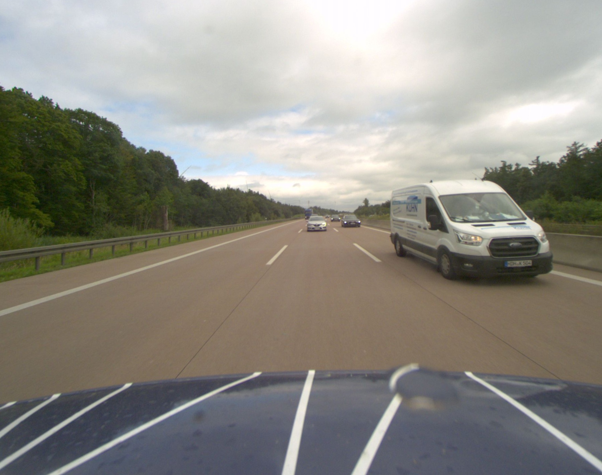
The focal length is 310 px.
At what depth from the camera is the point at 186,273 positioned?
931cm

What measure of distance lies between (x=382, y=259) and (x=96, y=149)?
229 ft

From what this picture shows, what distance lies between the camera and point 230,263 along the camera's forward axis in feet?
36.7

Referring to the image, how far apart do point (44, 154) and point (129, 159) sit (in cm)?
2866

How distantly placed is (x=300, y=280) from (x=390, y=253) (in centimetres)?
560

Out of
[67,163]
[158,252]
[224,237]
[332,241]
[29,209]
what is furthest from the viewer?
[67,163]

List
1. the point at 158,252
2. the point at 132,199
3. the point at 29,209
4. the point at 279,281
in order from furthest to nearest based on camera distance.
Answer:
the point at 132,199, the point at 29,209, the point at 158,252, the point at 279,281

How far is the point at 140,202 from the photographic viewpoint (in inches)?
2985

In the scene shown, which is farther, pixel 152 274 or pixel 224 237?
pixel 224 237

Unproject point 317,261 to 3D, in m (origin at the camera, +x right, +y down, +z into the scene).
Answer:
(0.64, 0.84, 10.84)

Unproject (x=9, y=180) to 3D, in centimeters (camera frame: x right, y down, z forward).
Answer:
(-2465, -495, 2681)

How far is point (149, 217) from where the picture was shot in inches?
2948

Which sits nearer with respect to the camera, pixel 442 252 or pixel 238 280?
pixel 238 280

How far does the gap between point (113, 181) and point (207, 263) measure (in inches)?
2596

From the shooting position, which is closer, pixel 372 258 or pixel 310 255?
pixel 372 258

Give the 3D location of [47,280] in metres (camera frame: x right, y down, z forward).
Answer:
(-7.36, 1.21, 9.35)

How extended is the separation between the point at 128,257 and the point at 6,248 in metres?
8.41

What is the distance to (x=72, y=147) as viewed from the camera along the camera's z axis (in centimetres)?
5572

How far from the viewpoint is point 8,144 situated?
25050mm

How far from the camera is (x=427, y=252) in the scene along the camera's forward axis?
9.68 meters

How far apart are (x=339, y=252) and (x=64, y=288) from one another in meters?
9.07

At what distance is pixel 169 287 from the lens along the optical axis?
766 cm

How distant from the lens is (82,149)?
6159 cm
